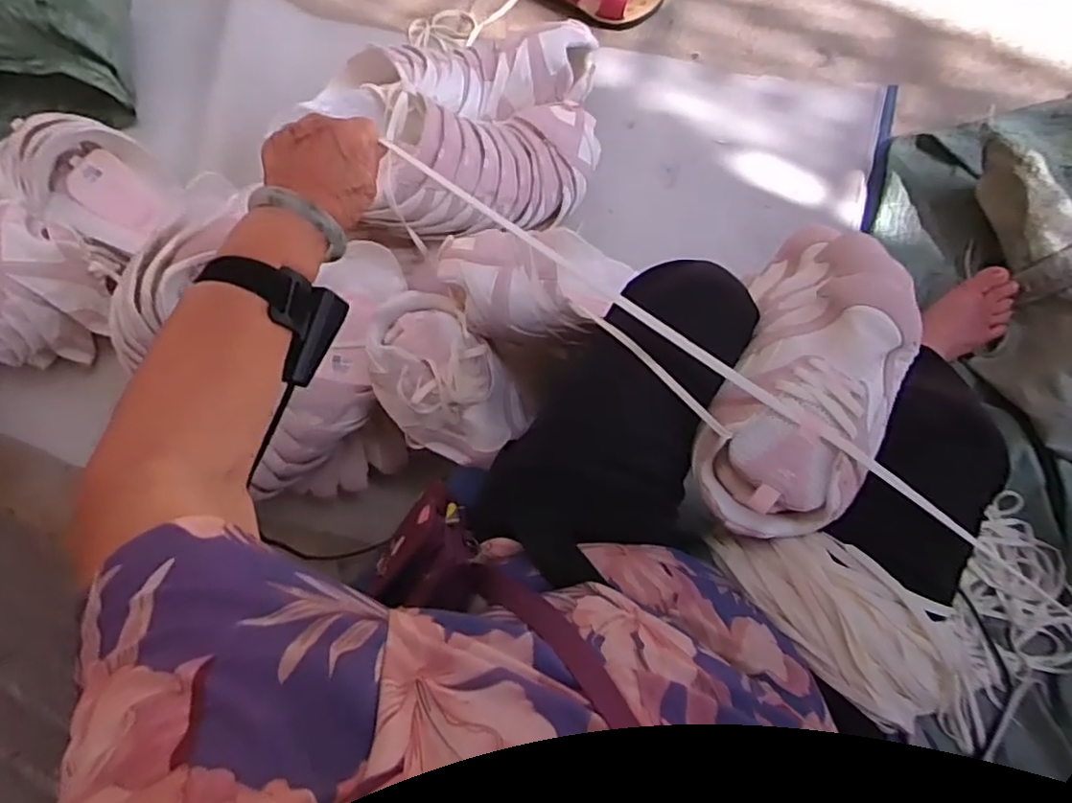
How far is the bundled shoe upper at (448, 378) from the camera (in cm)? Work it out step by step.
Edge pixels: (379, 307), (494, 458)
True span ≈ 21.2 cm
Span in pixels = √((494 - 379)² + (458 - 307)²) = 190 px
Focal length ≈ 640 px
Depth = focal length · true span / span in pixels = 640 · 21.2 / 190 = 71.4 cm
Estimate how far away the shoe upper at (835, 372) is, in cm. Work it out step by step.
Edge pixels: (861, 232), (758, 538)
True span ≈ 26.0 cm
Span in pixels = √((861 - 758)² + (538 - 232)²) = 323 px
Depth = focal length · true span / span in pixels = 640 · 26.0 / 323 = 51.5 cm
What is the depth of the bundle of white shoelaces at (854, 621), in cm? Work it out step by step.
Edge pixels: (723, 533), (941, 711)
True span ≈ 21.4 cm
Span in pixels = √((941 - 723)² + (711 - 533)²) = 281 px
Depth = focal length · true span / span in pixels = 640 · 21.4 / 281 = 48.7 cm
